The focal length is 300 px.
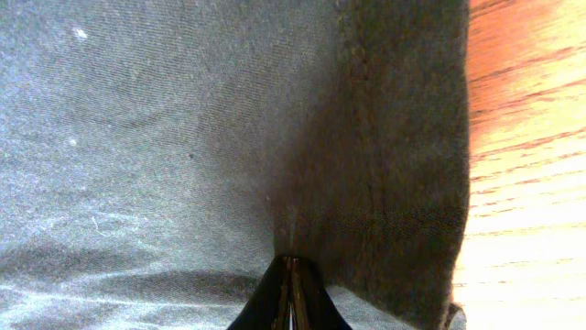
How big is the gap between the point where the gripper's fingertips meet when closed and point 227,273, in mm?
23

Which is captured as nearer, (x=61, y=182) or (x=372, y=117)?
(x=372, y=117)

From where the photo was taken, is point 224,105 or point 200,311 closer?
point 224,105

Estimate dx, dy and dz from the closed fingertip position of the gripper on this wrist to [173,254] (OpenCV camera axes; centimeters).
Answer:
(-4.0, -0.4, 0.7)

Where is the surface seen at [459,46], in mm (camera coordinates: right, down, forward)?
(32, -22, 55)

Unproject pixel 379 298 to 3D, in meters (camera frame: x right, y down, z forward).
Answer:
(0.028, 0.043, 0.094)

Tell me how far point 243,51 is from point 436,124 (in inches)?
1.77

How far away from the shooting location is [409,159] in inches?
2.76

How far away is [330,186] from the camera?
0.256 ft

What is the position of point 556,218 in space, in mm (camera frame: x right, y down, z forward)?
(63, 13, 70)

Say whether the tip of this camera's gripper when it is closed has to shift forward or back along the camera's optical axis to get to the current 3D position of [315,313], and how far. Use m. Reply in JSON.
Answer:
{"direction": "back", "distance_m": 0.036}

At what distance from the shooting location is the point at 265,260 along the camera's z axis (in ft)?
0.314

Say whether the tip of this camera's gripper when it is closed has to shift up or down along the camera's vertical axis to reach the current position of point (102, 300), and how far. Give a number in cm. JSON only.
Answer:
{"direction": "down", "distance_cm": 2.1}

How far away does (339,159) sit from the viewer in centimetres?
7.4

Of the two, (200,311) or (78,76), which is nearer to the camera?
(78,76)

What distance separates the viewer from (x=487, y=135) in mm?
63

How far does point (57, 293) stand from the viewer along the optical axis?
12.3 cm

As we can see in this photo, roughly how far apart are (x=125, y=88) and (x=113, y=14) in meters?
0.017

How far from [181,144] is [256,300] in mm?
44

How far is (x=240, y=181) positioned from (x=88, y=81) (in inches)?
1.83

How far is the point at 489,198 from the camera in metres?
0.070

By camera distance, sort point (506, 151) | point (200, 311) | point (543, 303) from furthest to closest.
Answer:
1. point (200, 311)
2. point (543, 303)
3. point (506, 151)

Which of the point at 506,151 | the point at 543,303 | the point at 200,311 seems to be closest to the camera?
the point at 506,151

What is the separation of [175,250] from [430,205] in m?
0.081

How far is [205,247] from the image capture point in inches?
3.84

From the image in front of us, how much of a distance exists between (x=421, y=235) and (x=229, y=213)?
0.179 feet

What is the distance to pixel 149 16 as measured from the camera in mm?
64
